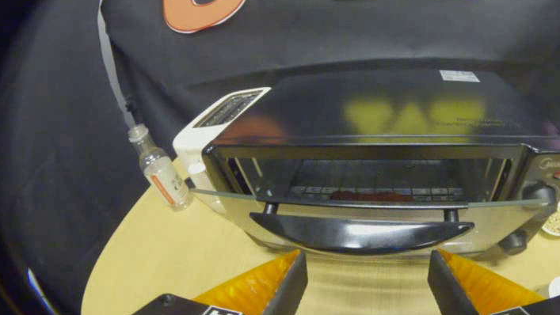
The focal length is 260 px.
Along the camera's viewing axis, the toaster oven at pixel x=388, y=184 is 312 millimeters out.
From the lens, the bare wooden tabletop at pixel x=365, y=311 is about 222 millimeters away.
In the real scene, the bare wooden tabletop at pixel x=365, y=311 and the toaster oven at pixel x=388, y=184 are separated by 191 millimeters, point to point.
